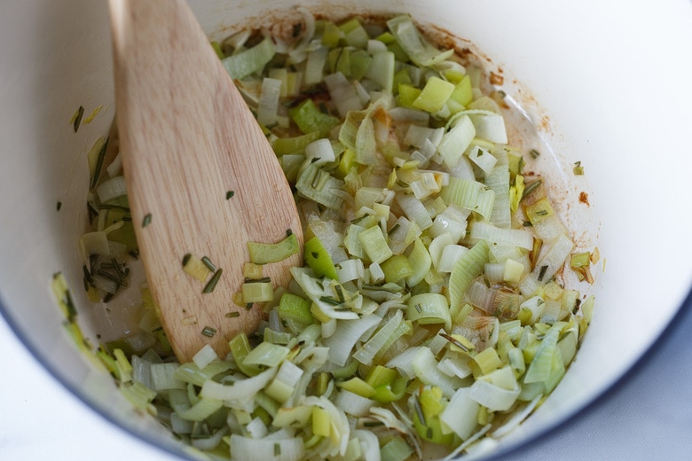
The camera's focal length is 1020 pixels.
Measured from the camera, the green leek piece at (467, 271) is 42.4cm away.
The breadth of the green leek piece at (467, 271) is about 1.1cm.
